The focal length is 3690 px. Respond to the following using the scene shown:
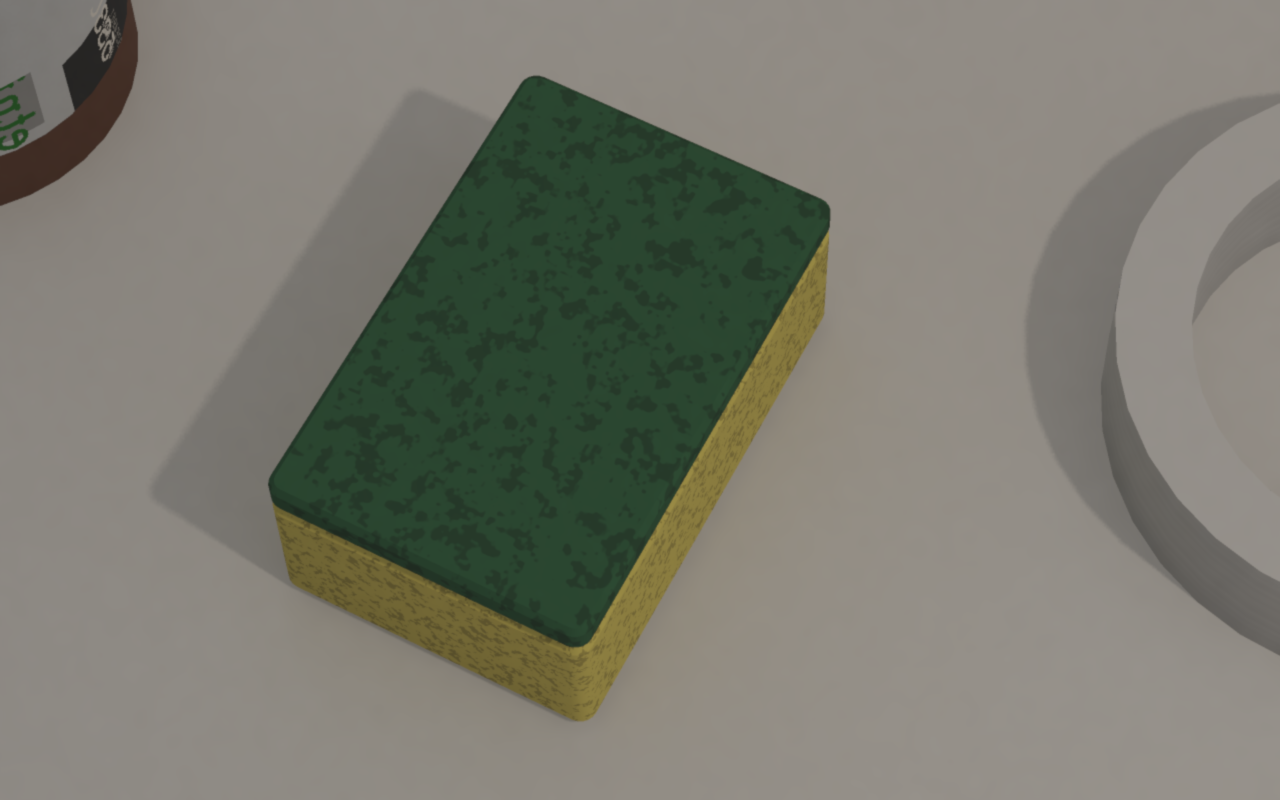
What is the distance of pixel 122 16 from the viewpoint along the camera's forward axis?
637 millimetres

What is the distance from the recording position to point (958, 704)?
59.4 centimetres

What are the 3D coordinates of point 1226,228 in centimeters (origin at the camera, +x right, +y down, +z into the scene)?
(9.7, -2.8, 60.8)

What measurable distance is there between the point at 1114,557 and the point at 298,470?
0.14 meters

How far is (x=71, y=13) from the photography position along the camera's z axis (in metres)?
0.61

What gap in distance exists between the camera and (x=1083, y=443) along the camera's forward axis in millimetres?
616

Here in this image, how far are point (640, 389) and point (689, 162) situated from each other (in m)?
0.04

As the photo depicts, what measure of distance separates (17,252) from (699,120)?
0.12 m

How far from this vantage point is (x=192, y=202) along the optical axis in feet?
2.10

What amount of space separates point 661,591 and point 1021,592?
2.32 inches

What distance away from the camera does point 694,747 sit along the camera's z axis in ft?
1.94

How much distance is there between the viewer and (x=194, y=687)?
1.960 feet

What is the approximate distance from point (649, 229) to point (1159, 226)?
0.279 feet

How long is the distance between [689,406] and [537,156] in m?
0.05

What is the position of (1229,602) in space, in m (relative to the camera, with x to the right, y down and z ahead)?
(0.095, 0.033, 0.594)

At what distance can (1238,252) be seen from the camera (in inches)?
24.63

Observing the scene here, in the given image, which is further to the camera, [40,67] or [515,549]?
[40,67]

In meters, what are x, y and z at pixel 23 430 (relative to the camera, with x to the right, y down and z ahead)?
(-0.103, 0.005, 0.620)

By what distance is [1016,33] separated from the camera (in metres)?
0.66
